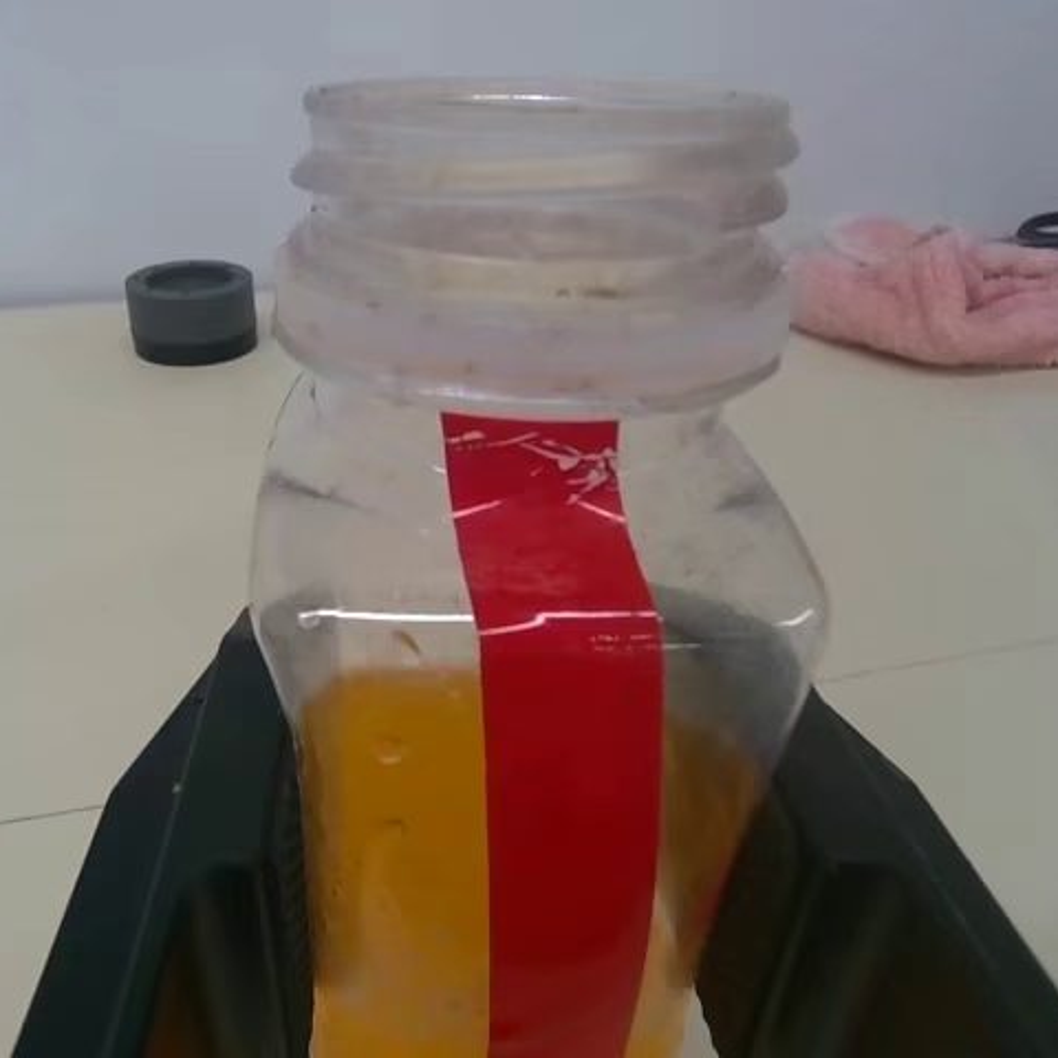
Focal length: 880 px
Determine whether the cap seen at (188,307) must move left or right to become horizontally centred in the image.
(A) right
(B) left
A
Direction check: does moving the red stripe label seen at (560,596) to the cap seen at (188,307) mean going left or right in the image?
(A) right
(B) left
B
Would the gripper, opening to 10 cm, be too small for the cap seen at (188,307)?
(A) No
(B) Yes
A
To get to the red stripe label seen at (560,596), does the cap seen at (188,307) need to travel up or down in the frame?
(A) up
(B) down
B
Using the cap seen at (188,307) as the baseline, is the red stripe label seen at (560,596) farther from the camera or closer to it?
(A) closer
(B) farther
A
